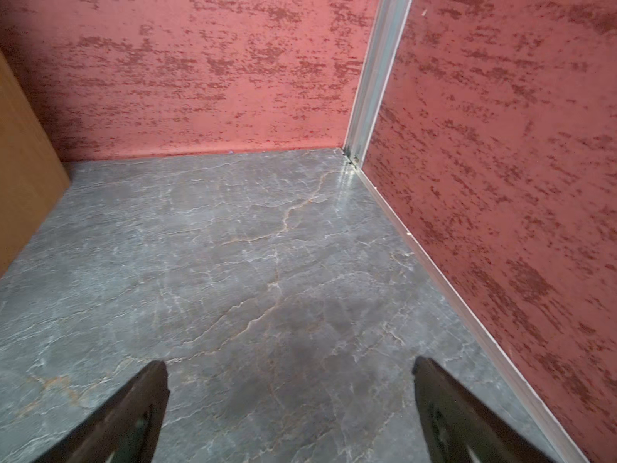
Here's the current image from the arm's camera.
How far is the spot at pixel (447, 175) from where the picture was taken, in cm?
35.2 cm
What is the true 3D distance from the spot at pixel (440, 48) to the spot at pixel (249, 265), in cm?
34.4 cm
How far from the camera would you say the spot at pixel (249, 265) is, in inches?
10.9 in
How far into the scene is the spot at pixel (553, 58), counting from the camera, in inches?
9.4 in
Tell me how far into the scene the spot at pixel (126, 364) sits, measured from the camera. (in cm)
19.4 cm
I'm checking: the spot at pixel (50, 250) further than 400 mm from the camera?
no
